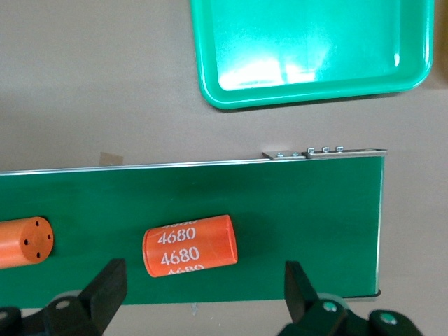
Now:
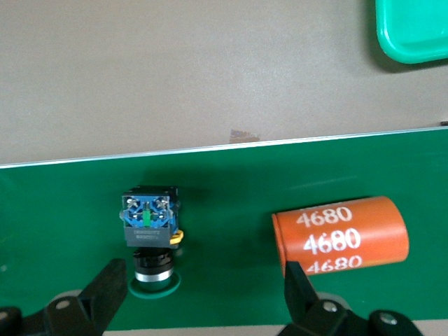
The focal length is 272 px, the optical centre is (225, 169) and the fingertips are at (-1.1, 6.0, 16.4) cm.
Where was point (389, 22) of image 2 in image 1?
[207, 77]
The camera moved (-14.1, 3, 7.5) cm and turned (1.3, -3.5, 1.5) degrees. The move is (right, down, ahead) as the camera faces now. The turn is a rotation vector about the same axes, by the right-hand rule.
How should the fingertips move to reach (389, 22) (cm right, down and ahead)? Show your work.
In image 1: (207, 77)
Lens distortion: small
Without the rotation = (207, 77) rotated by (-1.3, 3.5, -1.5) degrees = (221, 84)
Parallax in x = 221 - 389 = -168 px
Pixels from centre = 221 - 225 = -4 px
Depth = (focal length · move right - pixels from centre · move ahead) / parallax = (272 · (-14.1) - (-4) · 7.5) / (-168) = (-3835.2 - (-30)) / (-168) = -3805.2 / (-168) = 22.6 cm
Right of the camera ≈ 13.8 cm
Down from the camera ≈ -12.3 cm
From the fingertips = (right, down, depth) - fingertips = (13.8, -12.3, 22.6) - (-1.1, 6.0, 16.4) = (14.9, -18.3, 6.2) cm
Is that point where the fingertips would close? no
